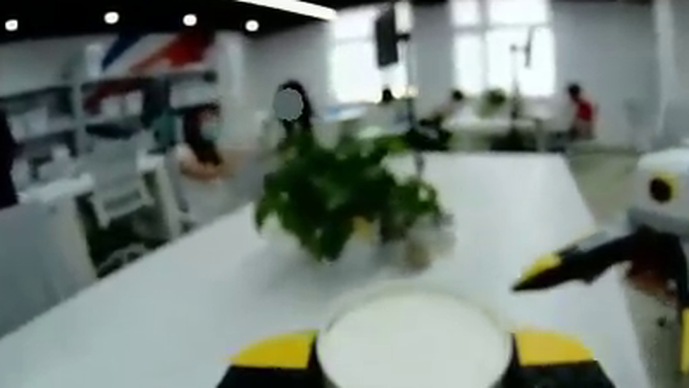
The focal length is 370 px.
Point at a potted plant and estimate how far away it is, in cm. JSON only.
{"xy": [335, 194], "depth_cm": 65.1}
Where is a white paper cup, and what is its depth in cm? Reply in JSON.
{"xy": [410, 356], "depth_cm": 8.6}
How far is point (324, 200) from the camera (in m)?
0.643
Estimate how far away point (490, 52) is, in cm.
532.2
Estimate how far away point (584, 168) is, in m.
4.207
